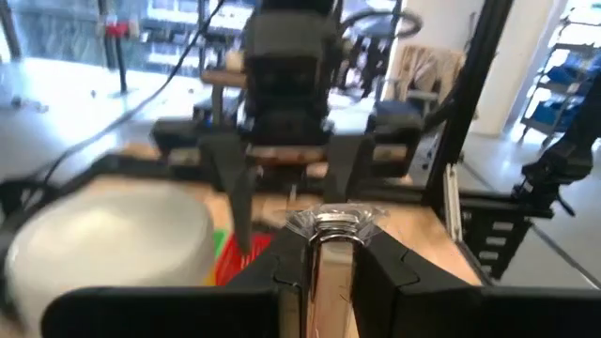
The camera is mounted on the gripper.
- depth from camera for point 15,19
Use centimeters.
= 415.2
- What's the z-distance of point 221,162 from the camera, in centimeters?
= 19.6
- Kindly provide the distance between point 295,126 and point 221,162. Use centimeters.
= 5.9
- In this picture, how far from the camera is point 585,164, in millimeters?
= 598
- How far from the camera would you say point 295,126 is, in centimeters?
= 21.9
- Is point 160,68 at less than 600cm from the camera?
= Yes.
